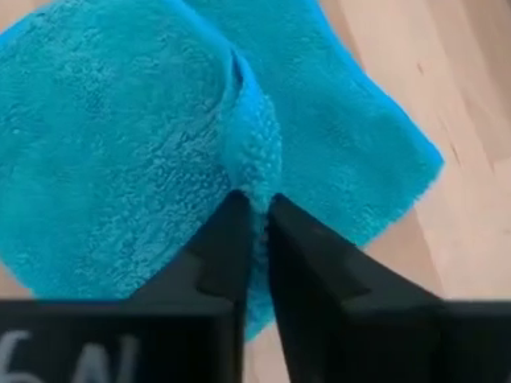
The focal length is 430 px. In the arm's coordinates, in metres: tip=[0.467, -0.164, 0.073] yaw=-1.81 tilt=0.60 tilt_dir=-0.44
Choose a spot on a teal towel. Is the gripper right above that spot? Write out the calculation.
Teal towel: pixel (173, 91)
Going straight down, the gripper lands at: (218, 229)
Gap right in the image ~ -0.021 m
Gap up in the image ~ 0.048 m
Image right, in the arm's axes = (cos(yaw), sin(yaw)) = (cos(-1.81), sin(-1.81)) = (-0.237, -0.972)
Image up, in the arm's axes = (-sin(yaw), cos(yaw)) = (0.972, -0.237)
Move = gap right * image right + gap up * image up = -0.021 * (-0.237, -0.972) + 0.048 * (0.972, -0.237) = (0.052, 0.009) m
Target = tip + move = (0.467, -0.164) + (0.052, 0.009) = (0.519, -0.155) m
Distance to move = sqrt(0.052**2 + 0.009**2) = 0.053 m
Lined up (within 0.02 m)? 0.053 >= 0.02, so no
